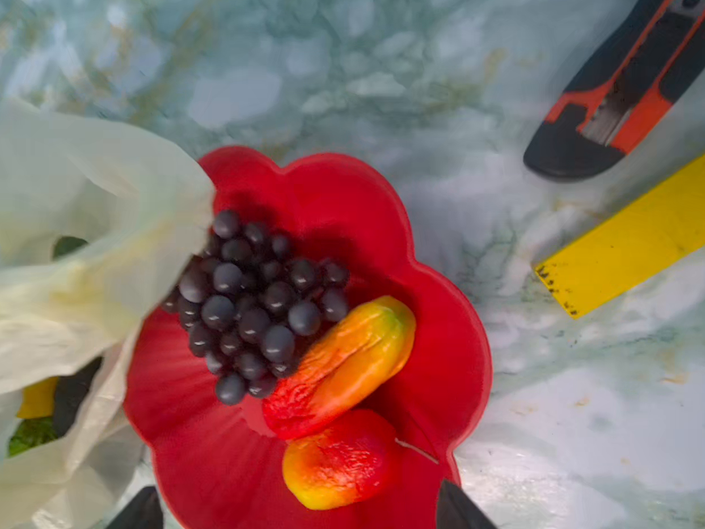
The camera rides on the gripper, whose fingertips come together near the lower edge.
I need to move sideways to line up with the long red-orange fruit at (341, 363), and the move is 2.7 cm right.
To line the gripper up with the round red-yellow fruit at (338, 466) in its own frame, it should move 2.5 cm right and 9.2 cm down.
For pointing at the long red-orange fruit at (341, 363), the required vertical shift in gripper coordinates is down.
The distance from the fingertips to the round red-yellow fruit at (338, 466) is 12.8 cm.
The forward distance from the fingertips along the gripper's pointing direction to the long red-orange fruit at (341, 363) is 11.0 cm.
